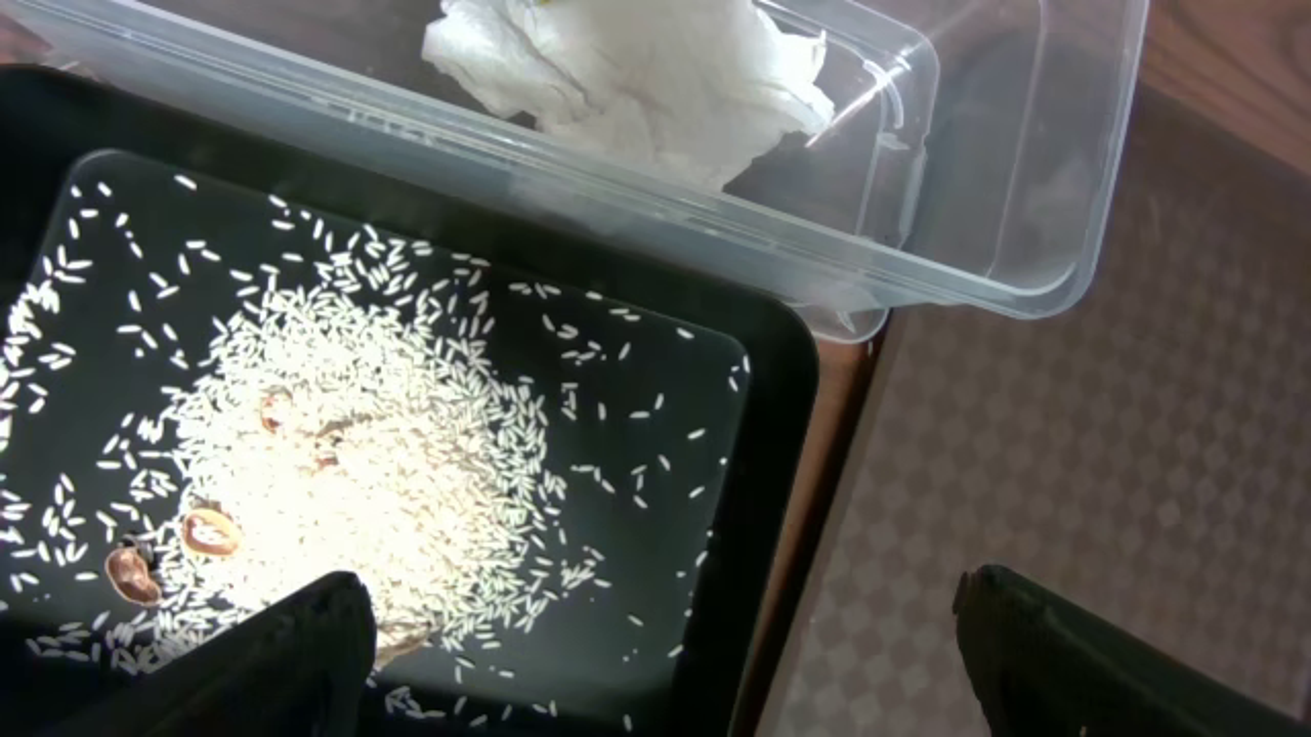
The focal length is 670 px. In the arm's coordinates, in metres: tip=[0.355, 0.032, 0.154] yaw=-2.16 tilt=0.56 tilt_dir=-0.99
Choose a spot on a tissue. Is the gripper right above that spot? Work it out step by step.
Tissue: at (666, 82)
Going straight down, the gripper lands at: (555, 480)
Offset right in the image ≈ 0.033 m
Offset up in the image ≈ 0.143 m
Image right, in the arm's axes = (cos(yaw), sin(yaw)) = (cos(-2.16), sin(-2.16)) = (-0.556, -0.831)
Image up, in the arm's axes = (-sin(yaw), cos(yaw)) = (0.831, -0.556)
Move = offset right * image right + offset up * image up = 0.033 * (-0.556, -0.831) + 0.143 * (0.831, -0.556) = (0.100, -0.107) m
New position = tip + move = (0.355, 0.032) + (0.100, -0.107) = (0.455, -0.075) m
Length of the move = sqrt(0.100^2 + (-0.107)^2) = 0.146 m
Lined up (within 0.02 m)? 0.146 >= 0.02, so no
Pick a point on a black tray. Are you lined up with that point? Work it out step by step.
Black tray: at (70, 119)
Going straight down, the gripper lands at: (555, 480)
Offset right in the image ≈ -0.154 m
Offset up in the image ≈ 0.116 m
Image right, in the arm's axes = (cos(yaw), sin(yaw)) = (cos(-2.16), sin(-2.16)) = (-0.556, -0.831)
Image up, in the arm's axes = (-sin(yaw), cos(yaw)) = (0.831, -0.556)
Move = offset right * image right + offset up * image up = -0.154 * (-0.556, -0.831) + 0.116 * (0.831, -0.556) = (0.182, 0.063) m
New position = tip + move = (0.355, 0.032) + (0.182, 0.063) = (0.537, 0.095) m
Length of the move = sqrt(0.182^2 + 0.063^2) = 0.193 m
Lined up (within 0.02 m)? 0.193 >= 0.02, so no
